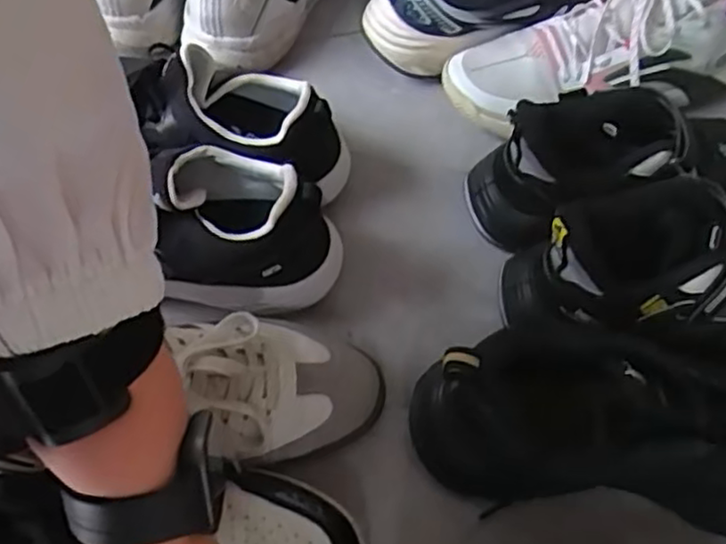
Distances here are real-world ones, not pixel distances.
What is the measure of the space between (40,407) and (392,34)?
457 mm

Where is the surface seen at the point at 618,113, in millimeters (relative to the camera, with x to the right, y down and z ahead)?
(188, -116, 501)

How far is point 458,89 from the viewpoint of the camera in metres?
0.585

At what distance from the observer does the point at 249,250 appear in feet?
1.575

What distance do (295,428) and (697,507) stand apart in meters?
0.258

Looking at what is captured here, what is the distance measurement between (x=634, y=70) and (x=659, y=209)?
0.552ft

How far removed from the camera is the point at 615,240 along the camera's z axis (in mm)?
462

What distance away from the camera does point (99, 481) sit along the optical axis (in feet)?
0.881

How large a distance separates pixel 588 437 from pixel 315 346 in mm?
187

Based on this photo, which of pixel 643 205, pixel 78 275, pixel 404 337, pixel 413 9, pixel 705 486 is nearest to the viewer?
pixel 78 275

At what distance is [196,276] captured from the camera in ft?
1.667

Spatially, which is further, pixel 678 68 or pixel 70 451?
pixel 678 68

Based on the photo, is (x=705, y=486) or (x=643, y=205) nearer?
(x=705, y=486)

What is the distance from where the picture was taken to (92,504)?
0.273 m

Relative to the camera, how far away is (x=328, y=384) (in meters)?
0.471

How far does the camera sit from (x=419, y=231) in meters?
0.570

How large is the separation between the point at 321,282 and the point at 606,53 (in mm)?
303

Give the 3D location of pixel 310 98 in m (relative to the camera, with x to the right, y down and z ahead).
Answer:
(-0.038, -0.126, 0.503)

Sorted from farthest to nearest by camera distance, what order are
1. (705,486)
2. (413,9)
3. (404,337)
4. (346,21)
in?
(346,21)
(413,9)
(404,337)
(705,486)

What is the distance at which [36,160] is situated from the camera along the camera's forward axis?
0.228m

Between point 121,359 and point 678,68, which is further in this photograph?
point 678,68

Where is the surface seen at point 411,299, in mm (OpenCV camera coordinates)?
(38, 21, 541)

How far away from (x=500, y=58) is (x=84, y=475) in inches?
18.30
